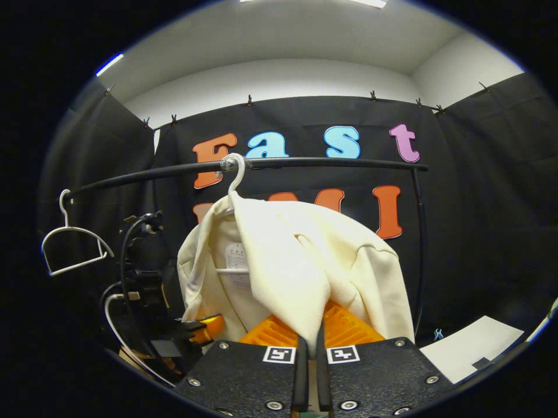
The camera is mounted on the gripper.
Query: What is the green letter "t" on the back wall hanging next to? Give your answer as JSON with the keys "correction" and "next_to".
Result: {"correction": "the letter t is pink or purple, not green", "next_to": "a blue letter s"}
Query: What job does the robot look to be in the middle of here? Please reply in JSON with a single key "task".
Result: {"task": "handling a cream-coloured garment on a clothes rack, apparently hanging it up or taking it down"}
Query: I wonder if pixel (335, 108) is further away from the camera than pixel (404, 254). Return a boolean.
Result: true
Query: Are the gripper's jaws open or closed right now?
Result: Closed, or nearly so
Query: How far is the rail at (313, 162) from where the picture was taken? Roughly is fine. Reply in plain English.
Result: The rail at (313, 162) sits about 313 mm away.
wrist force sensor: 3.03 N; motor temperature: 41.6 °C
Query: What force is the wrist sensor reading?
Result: 3.03 N
